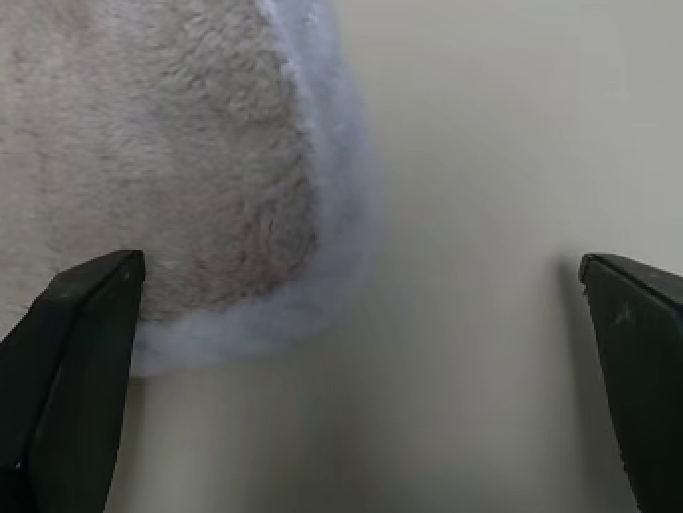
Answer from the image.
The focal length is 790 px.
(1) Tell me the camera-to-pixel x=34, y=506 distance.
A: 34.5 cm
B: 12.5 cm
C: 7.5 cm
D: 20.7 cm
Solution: C: 7.5 cm
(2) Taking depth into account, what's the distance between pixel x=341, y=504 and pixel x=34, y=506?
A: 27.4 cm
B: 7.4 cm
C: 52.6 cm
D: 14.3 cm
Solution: B: 7.4 cm
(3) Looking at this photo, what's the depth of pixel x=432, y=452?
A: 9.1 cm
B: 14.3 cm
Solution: B: 14.3 cm
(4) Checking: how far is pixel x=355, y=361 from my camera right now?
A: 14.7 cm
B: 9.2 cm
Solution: A: 14.7 cm
